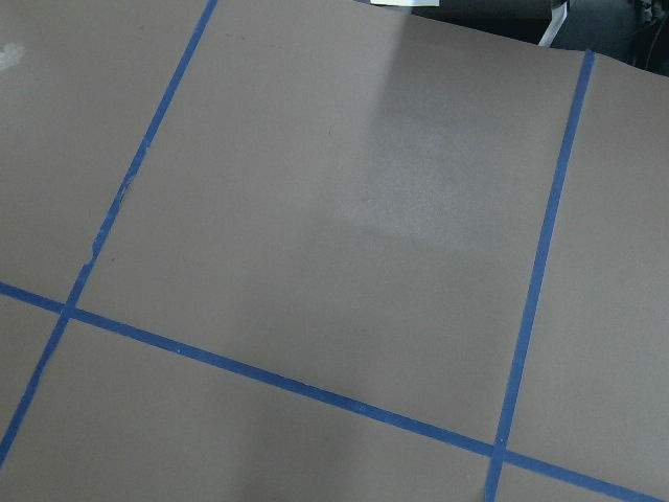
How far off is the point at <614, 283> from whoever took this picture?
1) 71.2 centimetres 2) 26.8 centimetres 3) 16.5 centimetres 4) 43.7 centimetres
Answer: 4)
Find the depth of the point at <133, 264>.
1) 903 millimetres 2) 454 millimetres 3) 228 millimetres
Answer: 2)
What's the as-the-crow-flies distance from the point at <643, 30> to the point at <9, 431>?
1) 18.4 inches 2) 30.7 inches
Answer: 2)
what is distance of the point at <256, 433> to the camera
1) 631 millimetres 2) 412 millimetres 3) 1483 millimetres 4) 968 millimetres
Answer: 2)
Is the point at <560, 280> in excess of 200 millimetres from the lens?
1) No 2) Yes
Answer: 2)
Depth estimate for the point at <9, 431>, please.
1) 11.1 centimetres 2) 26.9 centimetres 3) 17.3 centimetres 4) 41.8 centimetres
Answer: 4)
